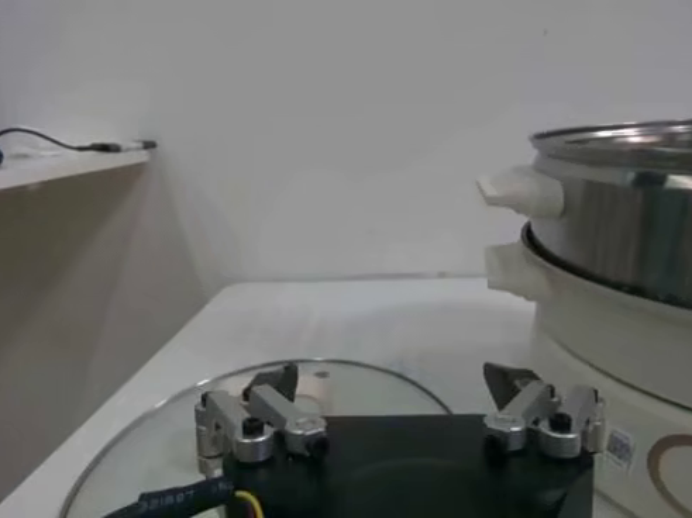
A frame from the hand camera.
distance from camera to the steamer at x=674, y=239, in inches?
8.2
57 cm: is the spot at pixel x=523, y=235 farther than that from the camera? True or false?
false
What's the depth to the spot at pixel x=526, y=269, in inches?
12.2
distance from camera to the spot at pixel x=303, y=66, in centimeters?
63.7
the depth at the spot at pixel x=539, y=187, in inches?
10.9
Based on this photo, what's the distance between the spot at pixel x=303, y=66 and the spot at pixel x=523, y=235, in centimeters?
43.0
